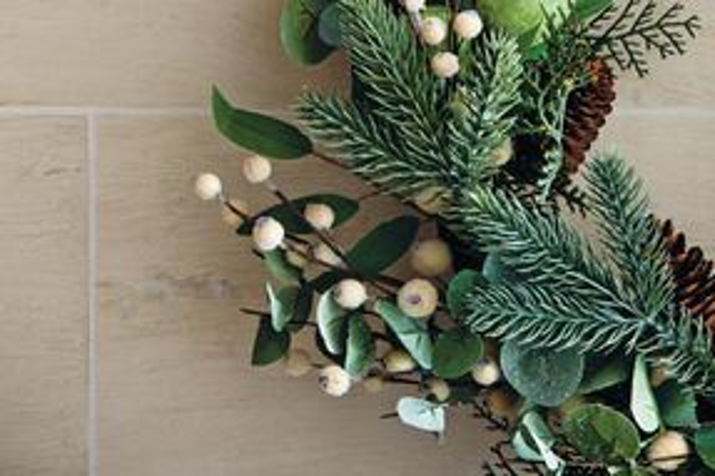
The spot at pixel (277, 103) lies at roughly nine hundred thirty-six millimetres from the camera.
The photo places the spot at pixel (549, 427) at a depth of eight hundred ninety millimetres.
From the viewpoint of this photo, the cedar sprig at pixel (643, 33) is nine hundred twenty millimetres away.
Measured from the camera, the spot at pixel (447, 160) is eight hundred fifty-eight millimetres away.
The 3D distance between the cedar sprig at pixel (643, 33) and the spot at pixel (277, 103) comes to one hundred forty millimetres.
